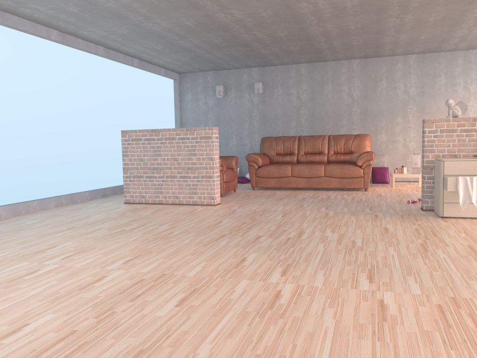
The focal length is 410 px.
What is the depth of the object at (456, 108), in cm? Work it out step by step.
Opposite edges: (446, 105), (467, 105)
Physical span: about 24.3 cm
Span in the image = 467 - 446 = 21 px
Depth = focal length * physical span / span in the image = 410 * 24.3 / 21 = 474.4 cm
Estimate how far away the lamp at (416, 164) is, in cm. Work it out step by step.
Opposite edges: (416, 153), (416, 173)
Physical span: about 34.1 cm
Span in the image = 173 - 153 = 20 px
Depth = focal length * physical span / span in the image = 410 * 34.1 / 20 = 699.0 cm
